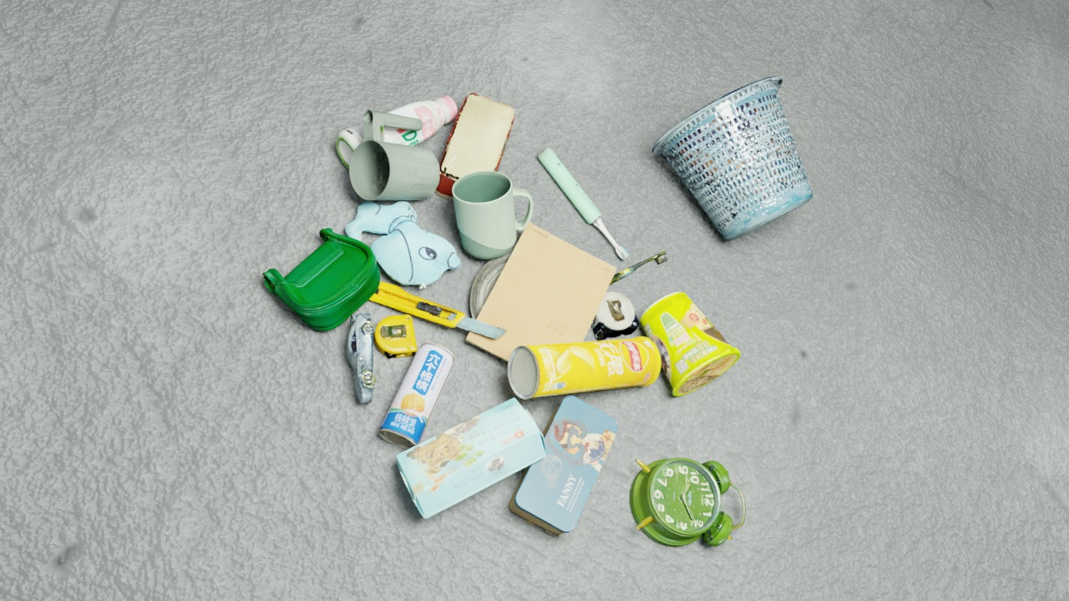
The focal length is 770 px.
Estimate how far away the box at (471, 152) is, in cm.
117.7
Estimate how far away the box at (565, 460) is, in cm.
100.0
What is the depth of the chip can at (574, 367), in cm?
103.4
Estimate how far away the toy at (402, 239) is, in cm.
109.0
